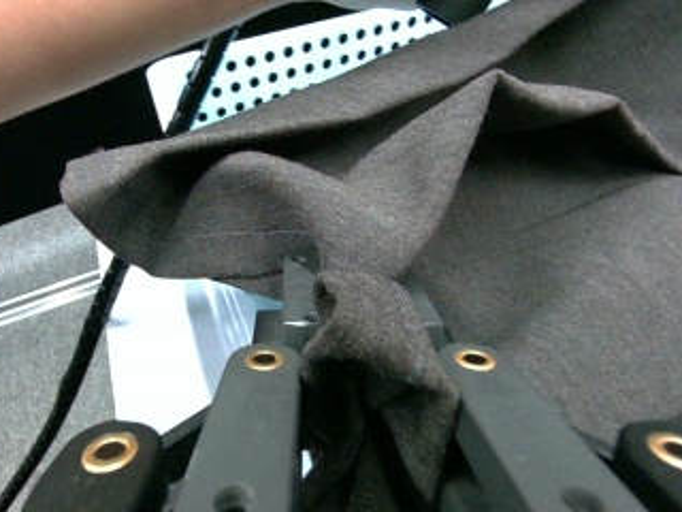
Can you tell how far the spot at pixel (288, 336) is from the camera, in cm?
About 8.3 centimeters.

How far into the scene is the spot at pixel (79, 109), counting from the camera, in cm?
About 118.1 centimeters.

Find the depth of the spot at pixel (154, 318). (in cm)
About 26.3 centimeters.

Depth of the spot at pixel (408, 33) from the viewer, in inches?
About 15.8 inches.

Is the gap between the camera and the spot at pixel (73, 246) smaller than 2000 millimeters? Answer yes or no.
Yes.

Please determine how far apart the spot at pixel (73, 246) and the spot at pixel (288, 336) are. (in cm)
About 143.9 centimeters.

